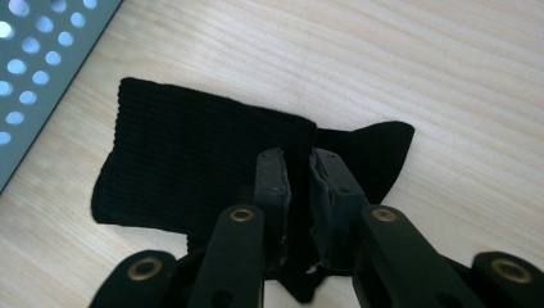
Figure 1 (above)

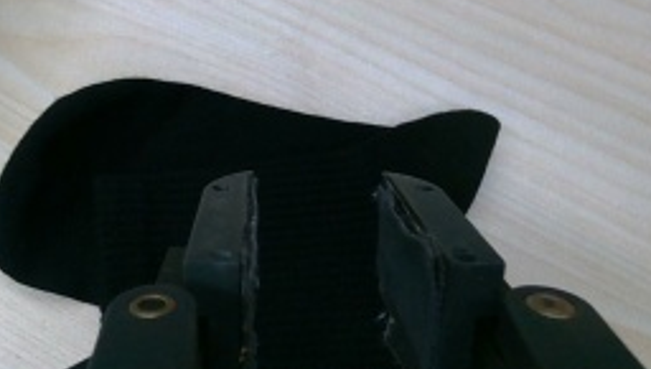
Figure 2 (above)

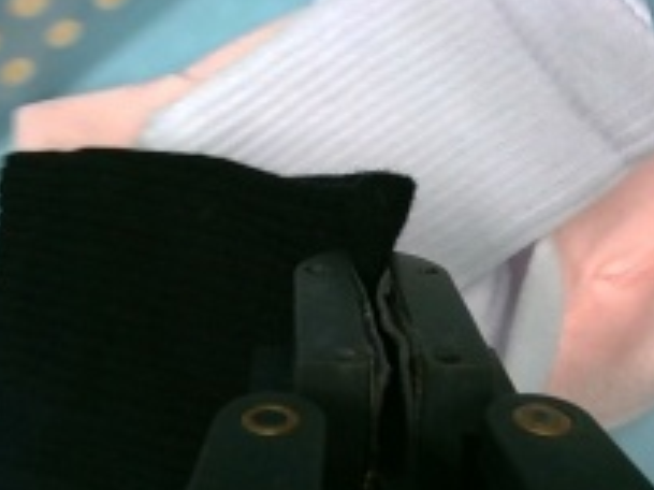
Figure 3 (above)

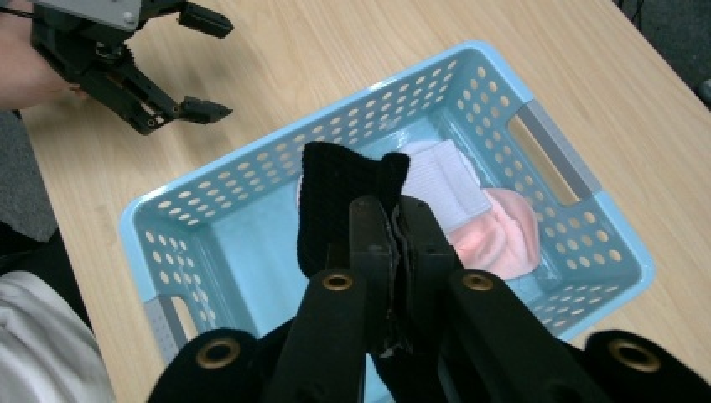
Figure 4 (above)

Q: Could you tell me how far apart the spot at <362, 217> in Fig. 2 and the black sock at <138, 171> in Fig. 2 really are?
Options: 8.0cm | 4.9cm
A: 8.0cm
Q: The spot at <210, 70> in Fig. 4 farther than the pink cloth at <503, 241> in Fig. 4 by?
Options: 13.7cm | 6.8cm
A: 6.8cm
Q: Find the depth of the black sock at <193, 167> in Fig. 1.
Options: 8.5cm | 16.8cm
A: 16.8cm
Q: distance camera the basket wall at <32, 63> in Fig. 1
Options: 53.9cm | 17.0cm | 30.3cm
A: 17.0cm
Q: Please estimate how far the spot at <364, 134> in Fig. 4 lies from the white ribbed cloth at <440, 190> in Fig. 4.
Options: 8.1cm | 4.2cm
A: 8.1cm
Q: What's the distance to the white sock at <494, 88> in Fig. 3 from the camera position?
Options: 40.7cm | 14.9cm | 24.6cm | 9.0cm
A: 14.9cm
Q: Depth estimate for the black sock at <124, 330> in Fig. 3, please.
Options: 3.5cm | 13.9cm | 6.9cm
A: 13.9cm
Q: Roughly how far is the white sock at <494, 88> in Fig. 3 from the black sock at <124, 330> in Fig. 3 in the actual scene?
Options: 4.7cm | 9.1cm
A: 9.1cm
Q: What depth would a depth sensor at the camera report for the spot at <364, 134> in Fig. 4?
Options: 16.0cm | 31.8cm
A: 31.8cm
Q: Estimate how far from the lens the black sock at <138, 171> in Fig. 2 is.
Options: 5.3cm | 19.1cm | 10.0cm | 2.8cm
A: 19.1cm
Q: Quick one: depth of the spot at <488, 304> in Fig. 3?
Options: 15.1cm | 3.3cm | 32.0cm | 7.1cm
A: 15.1cm
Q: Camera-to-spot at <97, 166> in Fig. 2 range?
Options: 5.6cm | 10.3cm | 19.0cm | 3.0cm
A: 19.0cm
